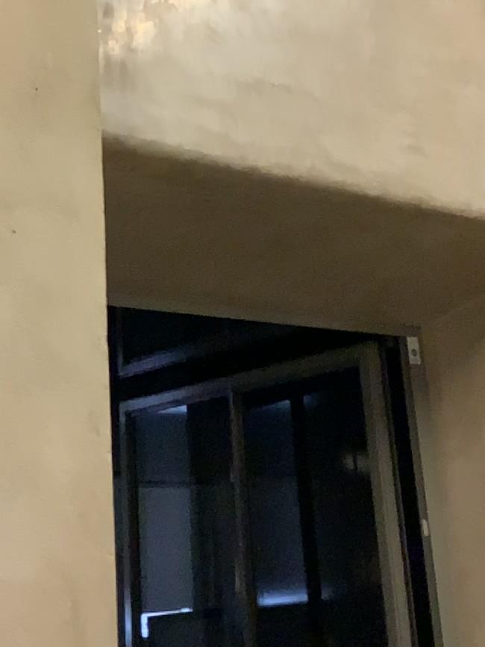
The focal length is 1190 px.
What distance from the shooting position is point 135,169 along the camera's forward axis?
9.05 ft

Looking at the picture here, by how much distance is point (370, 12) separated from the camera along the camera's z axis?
3341 millimetres

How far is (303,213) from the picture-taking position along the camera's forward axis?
3143mm

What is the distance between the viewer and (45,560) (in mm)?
2110

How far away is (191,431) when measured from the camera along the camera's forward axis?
473cm

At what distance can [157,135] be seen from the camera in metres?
2.76

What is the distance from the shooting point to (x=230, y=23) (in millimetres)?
2983

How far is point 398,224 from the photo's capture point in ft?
11.0

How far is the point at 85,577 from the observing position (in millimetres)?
2138
